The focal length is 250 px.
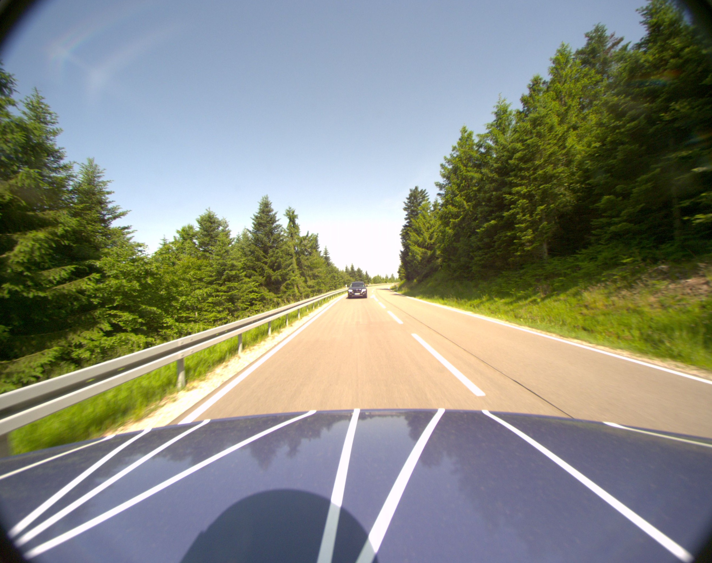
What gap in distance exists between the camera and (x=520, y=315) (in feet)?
35.5

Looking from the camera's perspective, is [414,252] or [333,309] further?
[414,252]

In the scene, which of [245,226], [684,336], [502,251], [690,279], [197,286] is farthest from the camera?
[245,226]

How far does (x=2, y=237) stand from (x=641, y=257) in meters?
22.2

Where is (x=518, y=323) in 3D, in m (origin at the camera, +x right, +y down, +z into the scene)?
(6.10, 1.47, 9.46)

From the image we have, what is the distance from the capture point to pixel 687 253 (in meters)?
9.25

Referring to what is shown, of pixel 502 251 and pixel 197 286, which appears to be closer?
pixel 502 251

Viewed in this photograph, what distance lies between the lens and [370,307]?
53.5 feet

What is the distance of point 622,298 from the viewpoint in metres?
8.10

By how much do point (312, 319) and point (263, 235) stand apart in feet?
65.9

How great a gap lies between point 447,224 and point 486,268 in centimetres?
628

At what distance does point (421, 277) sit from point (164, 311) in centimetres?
2932

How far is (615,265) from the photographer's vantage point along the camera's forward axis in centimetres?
990

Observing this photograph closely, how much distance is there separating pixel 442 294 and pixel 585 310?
13.9m

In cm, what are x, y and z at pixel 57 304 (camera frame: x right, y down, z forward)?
(-970, 66, 809)

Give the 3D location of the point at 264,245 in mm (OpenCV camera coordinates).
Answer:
(-10185, -4321, 27566)

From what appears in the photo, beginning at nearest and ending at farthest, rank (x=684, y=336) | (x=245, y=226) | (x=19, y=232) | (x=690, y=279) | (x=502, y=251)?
1. (x=684, y=336)
2. (x=690, y=279)
3. (x=19, y=232)
4. (x=502, y=251)
5. (x=245, y=226)

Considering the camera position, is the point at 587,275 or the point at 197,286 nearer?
the point at 587,275

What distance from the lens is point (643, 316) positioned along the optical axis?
276 inches

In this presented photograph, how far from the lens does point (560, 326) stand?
29.0 ft

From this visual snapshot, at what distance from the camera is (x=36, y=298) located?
294 inches

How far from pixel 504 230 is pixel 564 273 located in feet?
14.7

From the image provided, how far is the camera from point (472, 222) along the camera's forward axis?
20396 millimetres
